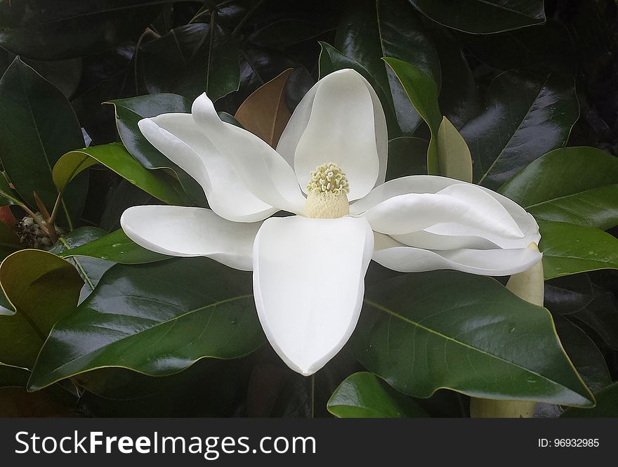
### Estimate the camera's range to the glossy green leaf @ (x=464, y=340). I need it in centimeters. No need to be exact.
45 cm

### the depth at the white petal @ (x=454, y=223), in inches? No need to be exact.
18 in

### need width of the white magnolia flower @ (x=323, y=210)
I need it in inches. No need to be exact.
8 in

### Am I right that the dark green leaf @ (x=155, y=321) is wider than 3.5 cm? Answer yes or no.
yes

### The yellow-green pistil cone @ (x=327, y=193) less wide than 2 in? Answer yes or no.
yes

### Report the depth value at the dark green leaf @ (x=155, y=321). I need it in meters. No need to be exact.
0.47 m

